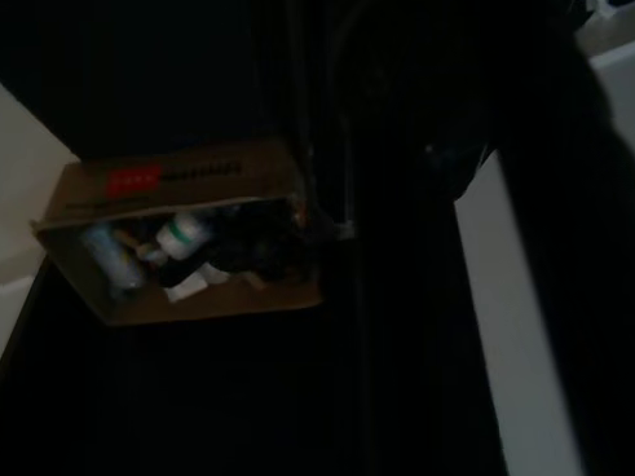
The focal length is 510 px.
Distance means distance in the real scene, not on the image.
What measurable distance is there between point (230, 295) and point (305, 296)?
0.132m

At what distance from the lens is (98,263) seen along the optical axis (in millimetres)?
843

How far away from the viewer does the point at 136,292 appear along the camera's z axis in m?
0.904

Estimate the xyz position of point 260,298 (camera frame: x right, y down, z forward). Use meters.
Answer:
(-0.095, 0.102, 0.863)

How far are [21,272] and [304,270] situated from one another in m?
0.524

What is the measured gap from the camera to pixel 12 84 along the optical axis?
2.373ft

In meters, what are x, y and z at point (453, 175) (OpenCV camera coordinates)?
(0.018, -0.008, 0.069)

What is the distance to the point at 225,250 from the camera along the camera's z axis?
750mm

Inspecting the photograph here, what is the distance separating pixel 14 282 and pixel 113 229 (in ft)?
0.857

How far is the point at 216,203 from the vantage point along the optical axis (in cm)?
71.3

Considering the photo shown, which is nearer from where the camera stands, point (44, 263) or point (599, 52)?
point (599, 52)

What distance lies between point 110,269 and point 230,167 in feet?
0.915

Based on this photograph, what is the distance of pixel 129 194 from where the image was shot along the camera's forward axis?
0.748 metres

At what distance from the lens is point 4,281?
936 millimetres

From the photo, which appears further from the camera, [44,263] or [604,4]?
[44,263]

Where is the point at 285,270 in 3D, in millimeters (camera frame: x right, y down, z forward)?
(-48, 51, 775)

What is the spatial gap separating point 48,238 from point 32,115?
0.595ft

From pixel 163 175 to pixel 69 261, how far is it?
0.202 meters

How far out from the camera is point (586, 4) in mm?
656

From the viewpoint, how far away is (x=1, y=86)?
72.6 cm
